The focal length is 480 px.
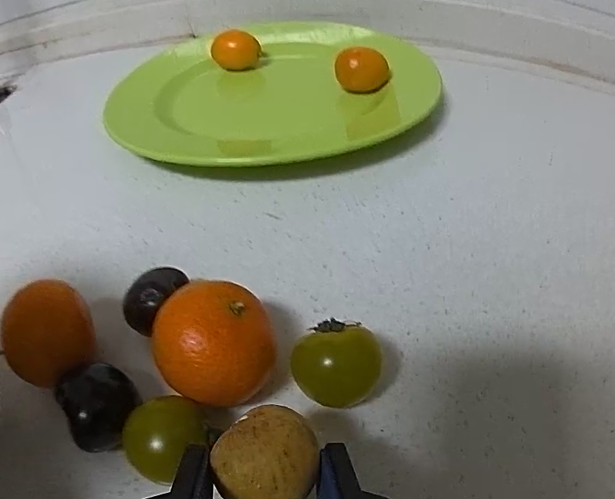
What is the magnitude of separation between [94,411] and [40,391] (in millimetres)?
48

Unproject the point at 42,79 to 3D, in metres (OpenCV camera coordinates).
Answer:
(-0.264, -0.188, 0.415)

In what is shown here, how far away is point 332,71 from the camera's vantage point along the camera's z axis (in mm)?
324

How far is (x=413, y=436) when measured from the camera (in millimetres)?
141

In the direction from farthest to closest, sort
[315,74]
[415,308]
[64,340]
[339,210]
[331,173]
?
[315,74] → [331,173] → [339,210] → [415,308] → [64,340]

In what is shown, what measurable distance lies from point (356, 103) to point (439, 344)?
17.4 centimetres

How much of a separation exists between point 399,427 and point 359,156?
15.3cm

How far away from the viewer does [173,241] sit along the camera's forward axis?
0.212m

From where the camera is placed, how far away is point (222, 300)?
140 mm

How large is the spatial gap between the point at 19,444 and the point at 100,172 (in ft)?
0.560

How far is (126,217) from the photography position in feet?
0.751

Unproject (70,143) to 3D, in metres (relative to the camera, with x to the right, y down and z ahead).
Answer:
(-0.161, -0.079, 0.296)

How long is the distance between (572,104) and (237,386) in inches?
12.67

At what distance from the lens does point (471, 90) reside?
31.4cm

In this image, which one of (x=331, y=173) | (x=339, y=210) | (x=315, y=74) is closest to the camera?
(x=339, y=210)

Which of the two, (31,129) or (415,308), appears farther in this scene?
(31,129)

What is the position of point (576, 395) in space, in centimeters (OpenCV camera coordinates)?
(9.9, 4.8, 14.7)

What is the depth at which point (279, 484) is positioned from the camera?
0.317ft

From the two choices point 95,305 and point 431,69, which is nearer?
point 95,305

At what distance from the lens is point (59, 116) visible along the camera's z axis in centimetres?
33.3

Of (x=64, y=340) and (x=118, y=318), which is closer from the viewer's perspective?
(x=64, y=340)

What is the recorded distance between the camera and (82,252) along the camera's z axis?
21.3 centimetres

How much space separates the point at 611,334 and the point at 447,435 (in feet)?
0.289
